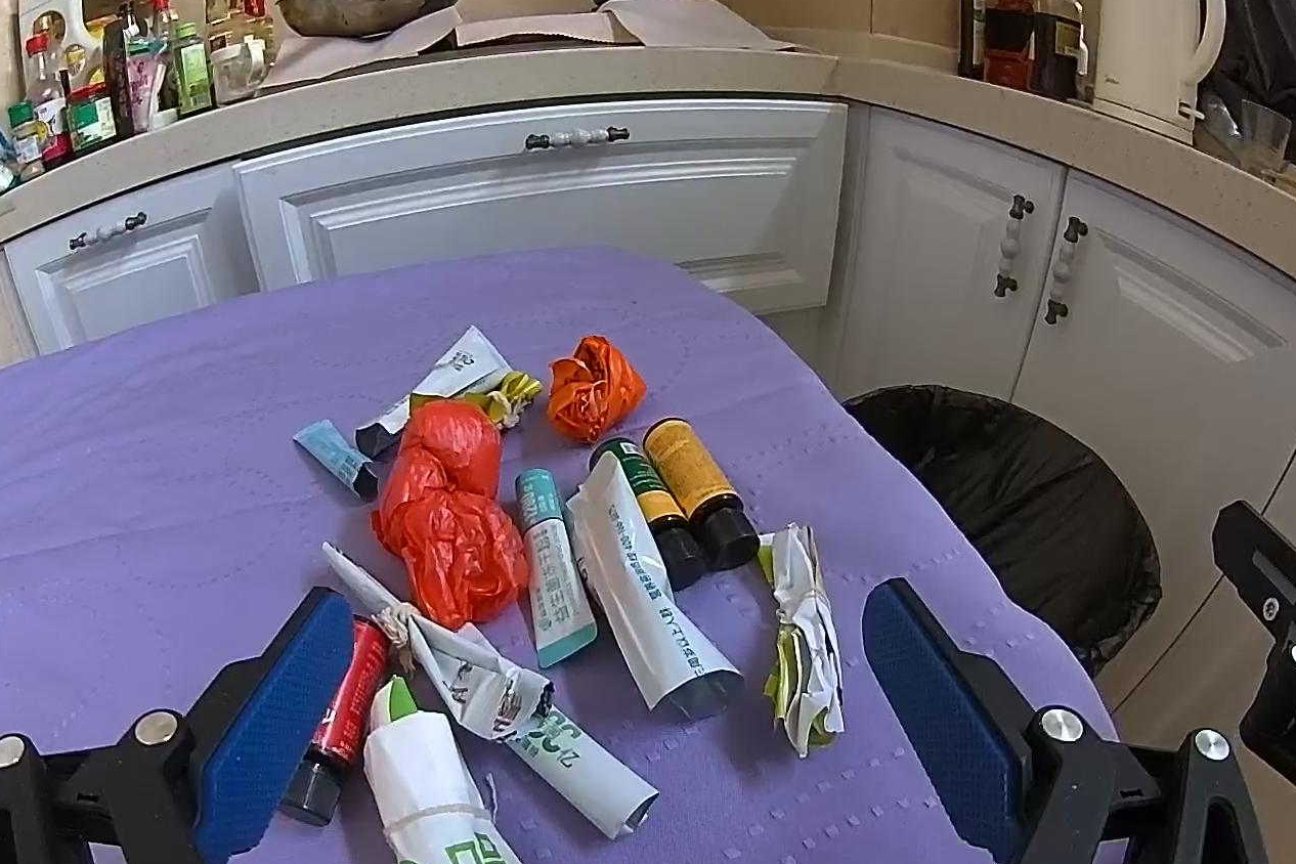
If we keep only the pixel columns to the left of the folded wrapper located at column 803, row 638's center, is the crumpled paper twist located at column 455, row 658's center kept? Answer: yes
If my eyes are on the white-green wrapper located at column 449, row 848 and I'm where the camera is, should I glance right or left to spot the large white tube located at column 644, row 597? Answer: right
If the image were flipped top-to-bottom, would the large white tube located at column 644, row 597 lie to the right or left of the white-green wrapper located at column 449, row 848? Answer: right
